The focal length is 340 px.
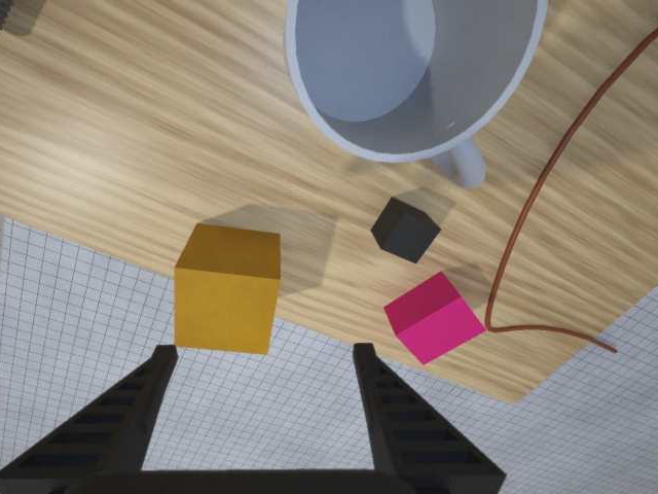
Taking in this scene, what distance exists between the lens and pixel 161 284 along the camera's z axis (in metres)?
0.23

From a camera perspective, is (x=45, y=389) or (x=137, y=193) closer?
(x=137, y=193)

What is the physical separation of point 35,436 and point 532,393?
46.8 centimetres

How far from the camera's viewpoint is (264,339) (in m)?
0.20

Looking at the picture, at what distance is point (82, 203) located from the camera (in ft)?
0.64

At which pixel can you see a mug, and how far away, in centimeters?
(410, 73), 18.6 centimeters

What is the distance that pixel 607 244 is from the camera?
0.865 feet

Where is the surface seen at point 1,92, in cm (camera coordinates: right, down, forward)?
(-17.4, -8.3, 16.3)

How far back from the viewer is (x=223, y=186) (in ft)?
0.67

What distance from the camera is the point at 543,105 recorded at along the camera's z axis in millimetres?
209

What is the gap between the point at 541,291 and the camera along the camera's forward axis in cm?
27.8

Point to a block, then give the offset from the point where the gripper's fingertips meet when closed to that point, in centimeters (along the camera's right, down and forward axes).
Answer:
(227, 289), offset (-3.2, -1.3, 6.0)

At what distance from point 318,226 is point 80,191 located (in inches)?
5.87

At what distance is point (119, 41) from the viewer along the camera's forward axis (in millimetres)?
162

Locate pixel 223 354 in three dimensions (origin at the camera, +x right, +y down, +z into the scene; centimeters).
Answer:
(-8.8, 8.8, 27.3)

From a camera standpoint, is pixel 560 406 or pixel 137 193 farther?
pixel 560 406

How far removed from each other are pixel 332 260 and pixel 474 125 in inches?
5.32

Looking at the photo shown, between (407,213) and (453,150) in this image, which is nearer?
(453,150)

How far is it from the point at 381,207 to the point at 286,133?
0.08 metres
